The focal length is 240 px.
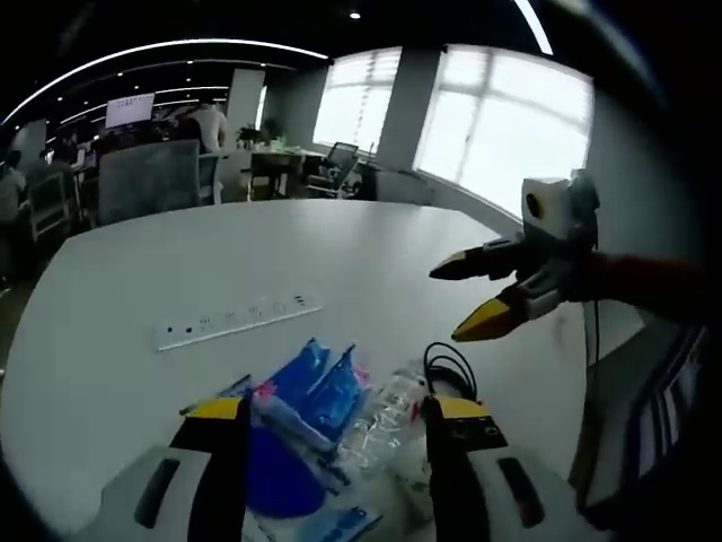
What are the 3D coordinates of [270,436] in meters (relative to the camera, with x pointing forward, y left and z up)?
(0.217, 0.087, -0.164)

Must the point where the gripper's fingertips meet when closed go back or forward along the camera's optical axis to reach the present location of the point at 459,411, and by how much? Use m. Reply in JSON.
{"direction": "back", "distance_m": 0.042}

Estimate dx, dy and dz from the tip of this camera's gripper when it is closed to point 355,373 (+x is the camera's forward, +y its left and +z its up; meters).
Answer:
(0.187, -0.011, -0.067)

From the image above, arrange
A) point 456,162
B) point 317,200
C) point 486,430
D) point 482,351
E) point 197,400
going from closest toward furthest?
point 486,430 < point 197,400 < point 482,351 < point 317,200 < point 456,162

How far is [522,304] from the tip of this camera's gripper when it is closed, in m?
0.142

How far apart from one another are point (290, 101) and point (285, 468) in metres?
6.217

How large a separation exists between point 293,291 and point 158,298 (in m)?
0.269

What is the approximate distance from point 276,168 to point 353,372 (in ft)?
9.836

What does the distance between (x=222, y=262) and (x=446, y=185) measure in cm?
233.1

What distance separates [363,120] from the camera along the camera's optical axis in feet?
9.430

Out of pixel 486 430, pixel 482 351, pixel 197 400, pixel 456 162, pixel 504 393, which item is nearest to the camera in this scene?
pixel 486 430

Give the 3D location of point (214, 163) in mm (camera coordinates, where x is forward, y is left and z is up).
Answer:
(1351, 961, 879)

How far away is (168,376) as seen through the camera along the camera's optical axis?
9.49 inches

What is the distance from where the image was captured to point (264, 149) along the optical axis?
2.634 meters

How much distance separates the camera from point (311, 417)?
0.729ft

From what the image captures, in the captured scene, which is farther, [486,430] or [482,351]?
[482,351]

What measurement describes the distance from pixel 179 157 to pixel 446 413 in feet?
3.589

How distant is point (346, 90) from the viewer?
294.9cm

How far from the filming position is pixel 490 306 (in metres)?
0.162

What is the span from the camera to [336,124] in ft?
10.957

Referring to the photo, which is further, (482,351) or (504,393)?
(482,351)

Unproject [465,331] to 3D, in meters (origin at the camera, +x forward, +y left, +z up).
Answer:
(0.168, -0.089, -0.035)

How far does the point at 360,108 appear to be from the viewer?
2.851m

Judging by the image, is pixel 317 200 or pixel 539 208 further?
pixel 317 200

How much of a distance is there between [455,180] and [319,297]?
2.335 meters

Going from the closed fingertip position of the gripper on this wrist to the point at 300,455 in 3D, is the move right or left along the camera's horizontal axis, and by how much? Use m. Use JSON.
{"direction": "left", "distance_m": 0.050}

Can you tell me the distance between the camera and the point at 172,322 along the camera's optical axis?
312 mm
